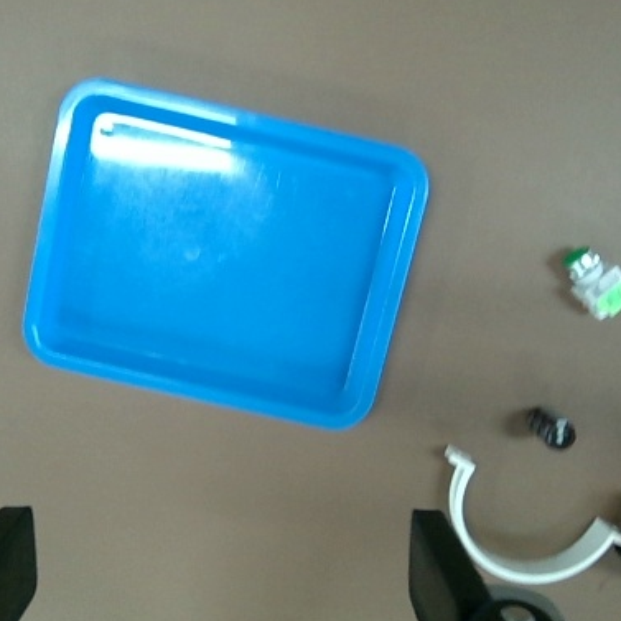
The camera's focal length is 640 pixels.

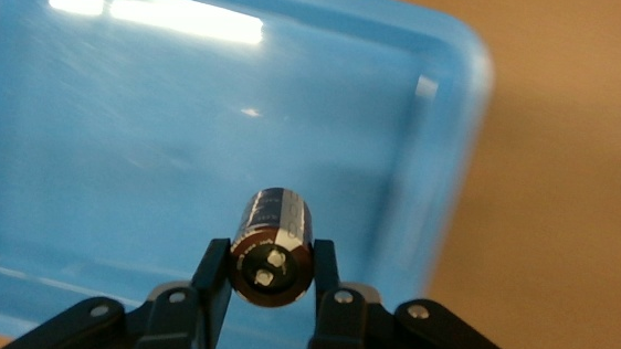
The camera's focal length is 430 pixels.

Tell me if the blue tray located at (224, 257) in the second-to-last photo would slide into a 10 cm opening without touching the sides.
Nope
